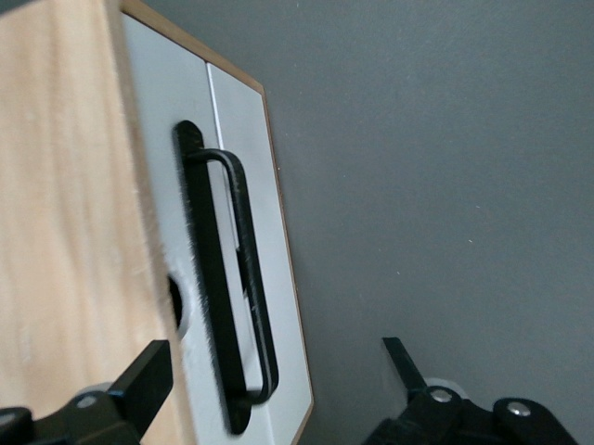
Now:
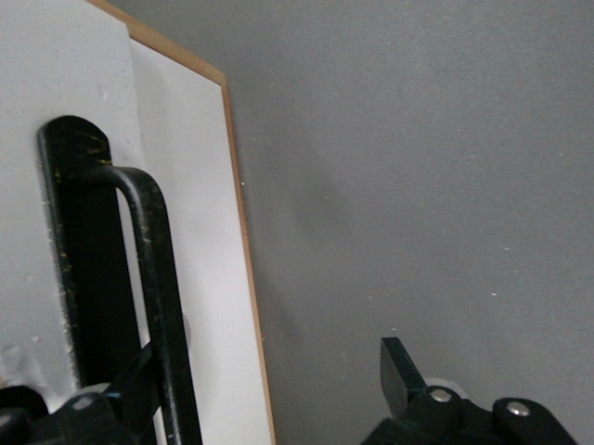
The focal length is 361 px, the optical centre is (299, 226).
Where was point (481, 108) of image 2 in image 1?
[456, 106]
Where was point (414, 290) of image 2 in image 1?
[411, 244]
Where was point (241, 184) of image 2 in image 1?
[278, 168]
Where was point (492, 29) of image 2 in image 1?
[462, 48]
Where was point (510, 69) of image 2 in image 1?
[476, 77]
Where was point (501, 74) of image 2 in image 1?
[470, 81]
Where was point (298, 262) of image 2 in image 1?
[322, 228]
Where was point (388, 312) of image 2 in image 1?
[392, 263]
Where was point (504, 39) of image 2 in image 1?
[471, 56]
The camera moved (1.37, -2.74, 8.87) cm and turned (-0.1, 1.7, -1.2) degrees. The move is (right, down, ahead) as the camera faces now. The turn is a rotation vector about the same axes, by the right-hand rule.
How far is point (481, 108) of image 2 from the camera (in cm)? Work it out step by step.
In image 1: (456, 106)
Lens distortion: small
Without the rotation = (456, 106) rotated by (0.1, -1.7, 1.2) degrees = (446, 110)
Shift in x = 446 - 481 = -35 px
Pixels from centre = 446 - 299 = 147 px
Depth = (focal length · move right - pixels from centre · move ahead) / shift = (361 · 1.37 - 147 · 8.87) / (-35) = (494.57 - 1303.89) / (-35) = -809.32 / (-35) = 23.1 cm
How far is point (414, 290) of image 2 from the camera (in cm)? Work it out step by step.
In image 1: (411, 244)
Lens distortion: small
Without the rotation = (411, 244) rotated by (0.1, -1.7, 1.2) degrees = (399, 245)
Shift in y = 245 - 290 = -45 px
Pixels from centre = 245 - 226 = 19 px
Depth = (focal length · move down - pixels from centre · move ahead) / shift = (361 · (-2.74) - 19 · 8.87) / (-45) = (-989.14 - 168.53) / (-45) = -1157.67 / (-45) = 25.7 cm
